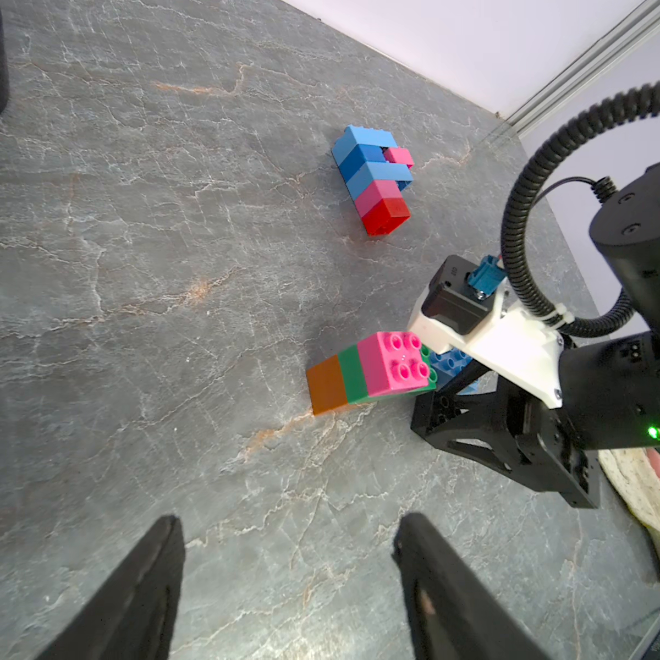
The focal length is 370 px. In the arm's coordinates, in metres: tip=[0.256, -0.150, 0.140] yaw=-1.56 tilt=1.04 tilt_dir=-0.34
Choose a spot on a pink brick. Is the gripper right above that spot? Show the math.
Pink brick: pixel (395, 369)
Spot straight below the gripper: (160, 532)
Error right in the image: about 0.096 m
Error up in the image: about 0.074 m
Image right, in the arm's axes = (cos(yaw), sin(yaw)) = (cos(-1.56), sin(-1.56)) = (0.011, -1.000)
Image up, in the arm's axes = (-sin(yaw), cos(yaw)) = (1.000, 0.011)
Move = error right * image right + error up * image up = 0.096 * (0.011, -1.000) + 0.074 * (1.000, 0.011) = (0.075, -0.095) m
New position = tip + move = (0.256, -0.150) + (0.075, -0.095) = (0.331, -0.245) m
Distance to move = sqrt(0.075^2 + (-0.095)^2) = 0.121 m
Lined up (within 0.02 m)? 0.121 >= 0.02, so no
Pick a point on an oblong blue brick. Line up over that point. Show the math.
Oblong blue brick: pixel (373, 170)
Spot straight below the gripper: (160, 532)
Error right in the image: about 0.146 m
Error up in the image: about 0.284 m
Image right, in the arm's axes = (cos(yaw), sin(yaw)) = (cos(-1.56), sin(-1.56)) = (0.011, -1.000)
Image up, in the arm's axes = (-sin(yaw), cos(yaw)) = (1.000, 0.011)
Move = error right * image right + error up * image up = 0.146 * (0.011, -1.000) + 0.284 * (1.000, 0.011) = (0.286, -0.143) m
New position = tip + move = (0.256, -0.150) + (0.286, -0.143) = (0.542, -0.293) m
Distance to move = sqrt(0.286^2 + (-0.143)^2) = 0.320 m
Lined up before moving (within 0.02 m)? 0.320 >= 0.02, so no
